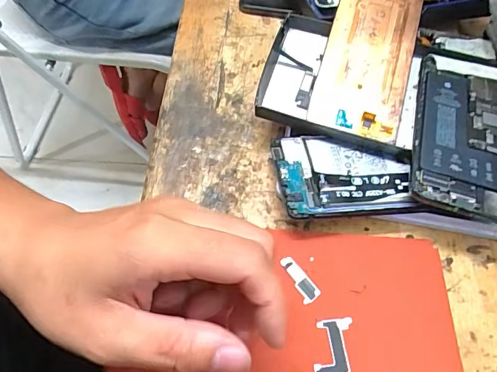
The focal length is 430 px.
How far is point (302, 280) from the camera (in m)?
0.27
